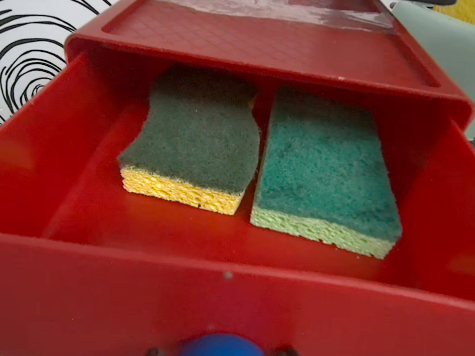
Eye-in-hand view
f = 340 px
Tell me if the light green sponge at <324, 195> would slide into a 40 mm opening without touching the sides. No
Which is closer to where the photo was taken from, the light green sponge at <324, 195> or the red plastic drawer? red plastic drawer
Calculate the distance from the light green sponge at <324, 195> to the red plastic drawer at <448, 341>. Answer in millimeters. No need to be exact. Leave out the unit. 90
